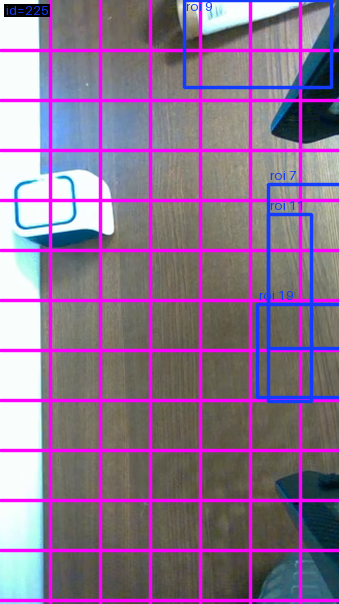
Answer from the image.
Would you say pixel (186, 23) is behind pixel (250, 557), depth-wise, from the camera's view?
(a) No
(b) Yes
b
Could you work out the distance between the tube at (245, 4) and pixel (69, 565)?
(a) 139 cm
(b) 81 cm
b
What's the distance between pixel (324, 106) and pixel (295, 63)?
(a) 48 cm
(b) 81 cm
a
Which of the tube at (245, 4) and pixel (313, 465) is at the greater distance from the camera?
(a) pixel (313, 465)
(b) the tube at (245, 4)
b
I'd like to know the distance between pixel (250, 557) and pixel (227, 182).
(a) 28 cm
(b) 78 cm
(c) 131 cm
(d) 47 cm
d
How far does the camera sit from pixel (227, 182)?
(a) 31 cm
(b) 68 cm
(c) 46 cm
c
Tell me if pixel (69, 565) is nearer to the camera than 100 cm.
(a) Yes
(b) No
a
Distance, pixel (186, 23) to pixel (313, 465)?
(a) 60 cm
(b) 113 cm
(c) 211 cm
a
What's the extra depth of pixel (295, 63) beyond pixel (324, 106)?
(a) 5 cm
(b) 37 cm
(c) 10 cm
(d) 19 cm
b
